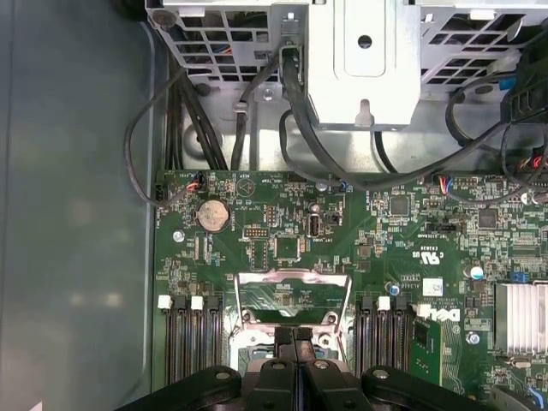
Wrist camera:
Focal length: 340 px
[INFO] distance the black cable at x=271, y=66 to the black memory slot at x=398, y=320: 7.0 inches.
